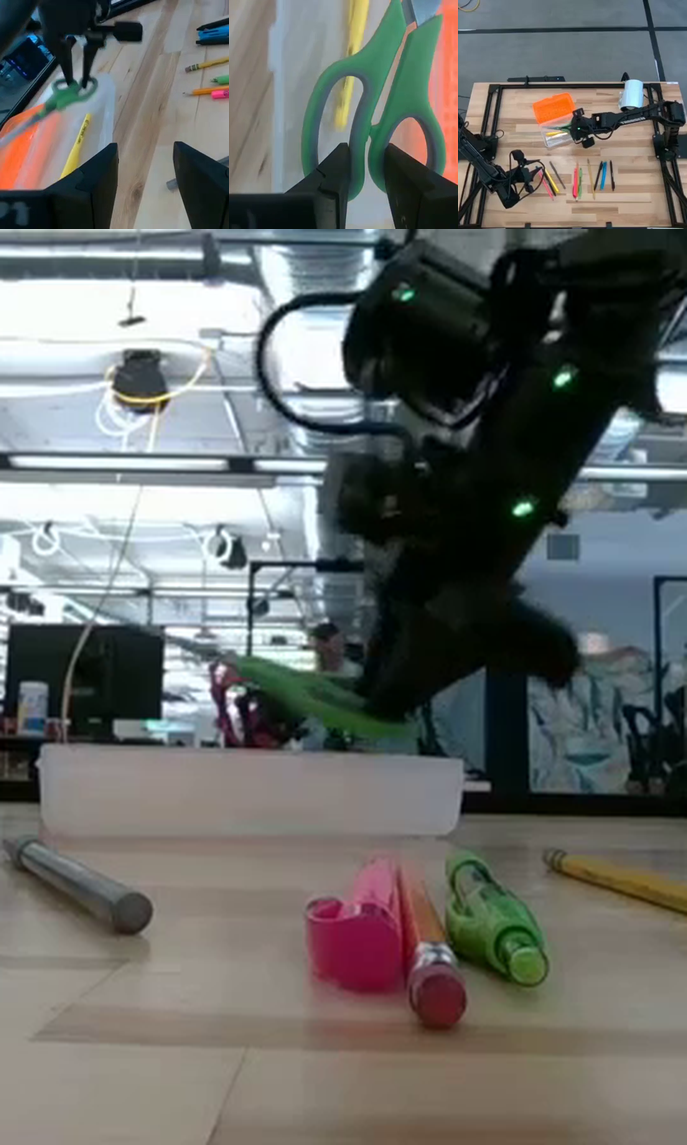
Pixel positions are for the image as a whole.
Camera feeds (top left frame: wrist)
Q1. Say whether the arm needs to shift left or right to align with the yellow pencil at (76, 145). Tell me briefly.
A1. Left, no doubt.

Q2. If we only count the gripper's forward direction, how far is the yellow pencil at (76, 145) from the fingertips? Round it. Tell me briefly.
A2. Roughly 18 cm ahead of the tips.

